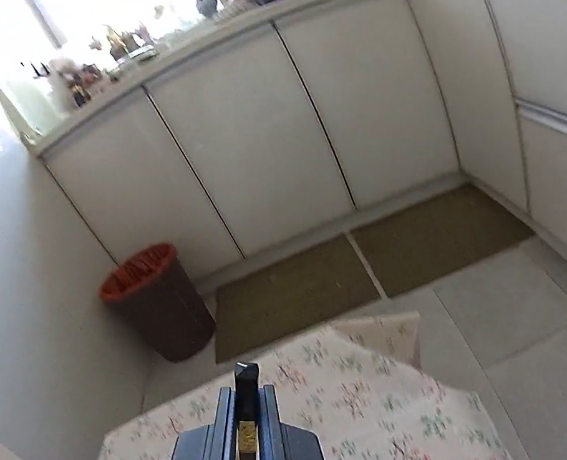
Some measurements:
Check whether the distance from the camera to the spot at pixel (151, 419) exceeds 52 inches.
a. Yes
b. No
b
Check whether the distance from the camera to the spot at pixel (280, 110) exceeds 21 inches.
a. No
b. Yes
b
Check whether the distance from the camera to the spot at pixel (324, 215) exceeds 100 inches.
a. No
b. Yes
a
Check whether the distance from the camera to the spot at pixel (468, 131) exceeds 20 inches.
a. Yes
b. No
a
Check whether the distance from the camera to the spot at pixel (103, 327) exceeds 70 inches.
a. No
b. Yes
a
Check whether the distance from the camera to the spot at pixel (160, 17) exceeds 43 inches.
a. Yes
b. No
a
